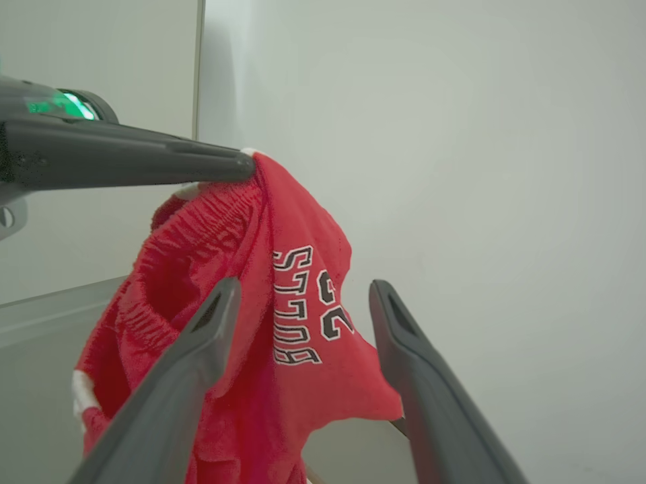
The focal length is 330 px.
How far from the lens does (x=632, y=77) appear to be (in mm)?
342

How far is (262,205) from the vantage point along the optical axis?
11.4 centimetres

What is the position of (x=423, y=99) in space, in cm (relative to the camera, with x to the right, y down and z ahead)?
(14.1, -20.2, 48.3)

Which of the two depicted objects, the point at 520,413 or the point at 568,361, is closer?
the point at 568,361

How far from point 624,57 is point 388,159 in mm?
287

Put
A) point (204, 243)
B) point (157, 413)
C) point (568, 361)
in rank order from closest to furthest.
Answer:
point (157, 413), point (204, 243), point (568, 361)

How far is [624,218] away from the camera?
362 mm

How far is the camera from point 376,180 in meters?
0.553

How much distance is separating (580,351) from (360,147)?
1.391 feet

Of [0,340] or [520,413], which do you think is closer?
[520,413]

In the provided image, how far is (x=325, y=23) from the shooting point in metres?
0.565

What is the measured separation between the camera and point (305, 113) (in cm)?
62.1

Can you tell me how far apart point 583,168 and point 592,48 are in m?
0.125

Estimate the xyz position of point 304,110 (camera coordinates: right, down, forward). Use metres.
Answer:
(-0.037, -0.243, 0.622)

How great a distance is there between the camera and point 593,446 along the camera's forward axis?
40.1cm

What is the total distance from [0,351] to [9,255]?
0.647 ft

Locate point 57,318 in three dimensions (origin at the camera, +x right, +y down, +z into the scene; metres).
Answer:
(-0.542, 0.155, 0.618)

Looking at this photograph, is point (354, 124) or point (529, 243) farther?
point (354, 124)

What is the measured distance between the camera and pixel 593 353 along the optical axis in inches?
15.52

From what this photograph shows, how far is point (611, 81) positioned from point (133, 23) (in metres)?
0.676

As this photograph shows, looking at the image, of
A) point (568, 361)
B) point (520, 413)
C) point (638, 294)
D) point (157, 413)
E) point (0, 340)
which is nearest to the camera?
point (157, 413)

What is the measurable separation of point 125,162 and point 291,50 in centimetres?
61.3

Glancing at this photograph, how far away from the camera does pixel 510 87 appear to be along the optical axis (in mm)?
414
